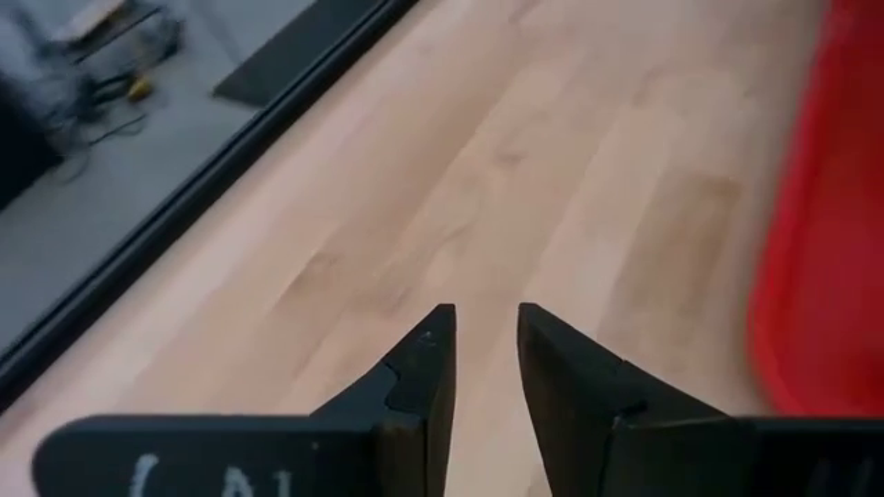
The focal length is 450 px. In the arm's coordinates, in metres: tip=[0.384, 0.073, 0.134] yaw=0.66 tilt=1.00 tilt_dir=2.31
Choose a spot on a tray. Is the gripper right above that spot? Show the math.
Tray: pixel (829, 249)
Spot straight below the gripper: (504, 459)
Error right in the picture ≈ 0.194 m
Error up in the picture ≈ 0.104 m
Picture right, in the arm's axes = (cos(yaw), sin(yaw)) = (cos(0.66), sin(0.66)) = (0.790, 0.613)
Picture up, in the arm's axes = (-sin(yaw), cos(yaw)) = (-0.613, 0.790)
Move = error right · picture right + error up · picture up = 0.194 · (0.790, 0.613) + 0.104 · (-0.613, 0.790) = (0.090, 0.201) m
Goal = tip + move = (0.384, 0.073) + (0.090, 0.201) = (0.474, 0.274) m
Distance to move = √(0.090² + 0.201²) = 0.220 m
Lined up (within 0.02 m)? 0.220 ≥ 0.02, so no
